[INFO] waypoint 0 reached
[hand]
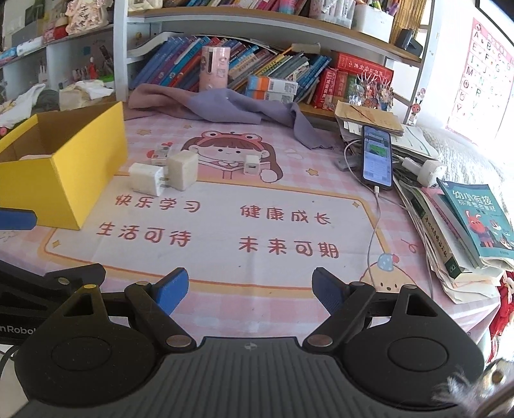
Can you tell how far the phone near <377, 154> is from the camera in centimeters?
The depth is 46.2 cm.
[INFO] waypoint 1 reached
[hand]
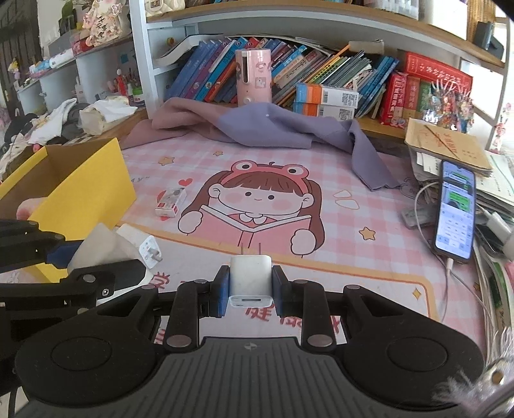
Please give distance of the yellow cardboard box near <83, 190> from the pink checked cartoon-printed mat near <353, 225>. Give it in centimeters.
It comes to 38.0 cm.
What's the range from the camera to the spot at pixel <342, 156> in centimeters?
Roughly 46.6 cm.
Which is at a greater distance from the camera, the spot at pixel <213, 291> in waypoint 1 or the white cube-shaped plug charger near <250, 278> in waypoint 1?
The white cube-shaped plug charger near <250, 278> in waypoint 1, by depth.
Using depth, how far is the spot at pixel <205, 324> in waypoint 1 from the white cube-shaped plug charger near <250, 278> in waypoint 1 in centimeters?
Roughly 13.5 cm.
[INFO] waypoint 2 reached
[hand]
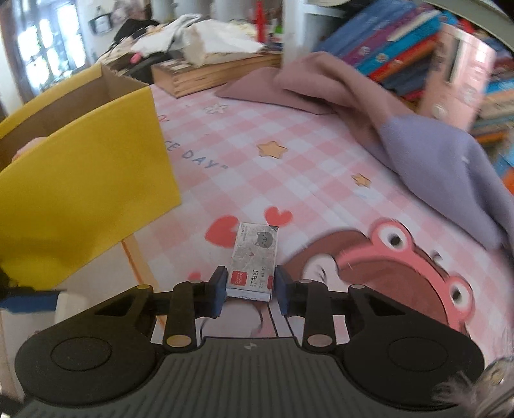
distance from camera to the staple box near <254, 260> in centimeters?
Maybe 14.5 cm.
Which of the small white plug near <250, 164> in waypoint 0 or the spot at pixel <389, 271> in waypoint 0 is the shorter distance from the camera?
The spot at pixel <389, 271> in waypoint 0 is the nearer one.
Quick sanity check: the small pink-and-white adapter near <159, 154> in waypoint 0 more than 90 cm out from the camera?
no
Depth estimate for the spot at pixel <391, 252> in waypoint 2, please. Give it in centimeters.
Approximately 18.6 cm.
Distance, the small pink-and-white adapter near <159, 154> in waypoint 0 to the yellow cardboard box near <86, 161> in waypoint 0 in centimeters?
15.8 cm
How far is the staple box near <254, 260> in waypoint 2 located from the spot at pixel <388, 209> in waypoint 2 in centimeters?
I get 16.1 cm.
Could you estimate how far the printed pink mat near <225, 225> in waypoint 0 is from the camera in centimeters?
I'd estimate 32.8 cm.
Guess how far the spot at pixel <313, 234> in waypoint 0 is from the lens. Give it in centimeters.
Roughly 33.4 cm.
